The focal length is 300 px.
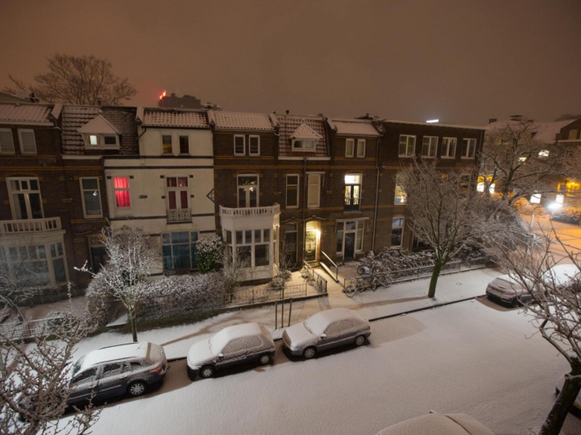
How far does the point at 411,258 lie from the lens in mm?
21276

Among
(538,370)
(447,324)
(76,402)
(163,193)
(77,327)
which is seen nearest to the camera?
(77,327)

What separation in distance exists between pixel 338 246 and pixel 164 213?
12429mm

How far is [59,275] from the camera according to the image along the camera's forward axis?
17.4 m

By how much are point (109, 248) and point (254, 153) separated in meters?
10.0

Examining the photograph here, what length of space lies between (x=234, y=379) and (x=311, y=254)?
12.1 meters

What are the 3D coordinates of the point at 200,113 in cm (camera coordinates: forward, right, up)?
(1931, -571, 660)

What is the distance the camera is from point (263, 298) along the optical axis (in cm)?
1684

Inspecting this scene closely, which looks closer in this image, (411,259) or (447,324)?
(447,324)

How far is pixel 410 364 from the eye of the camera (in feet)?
40.0

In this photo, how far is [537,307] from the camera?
1792cm

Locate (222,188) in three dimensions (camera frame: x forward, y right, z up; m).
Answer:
(19.41, -4.33, 1.88)

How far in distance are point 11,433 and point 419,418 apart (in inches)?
345

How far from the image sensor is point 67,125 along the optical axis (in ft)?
57.4

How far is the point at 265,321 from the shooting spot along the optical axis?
594 inches

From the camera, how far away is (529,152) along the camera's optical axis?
73.1ft

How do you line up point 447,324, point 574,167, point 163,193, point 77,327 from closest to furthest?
point 77,327 < point 447,324 < point 163,193 < point 574,167

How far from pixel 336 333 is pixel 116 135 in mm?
16148

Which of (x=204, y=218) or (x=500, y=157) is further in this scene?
(x=500, y=157)

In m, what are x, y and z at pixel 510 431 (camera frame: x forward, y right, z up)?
(9.37, 6.82, -6.64)

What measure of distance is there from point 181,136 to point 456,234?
55.1 ft

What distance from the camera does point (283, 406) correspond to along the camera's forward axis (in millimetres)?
10174

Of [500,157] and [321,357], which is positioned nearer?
[321,357]
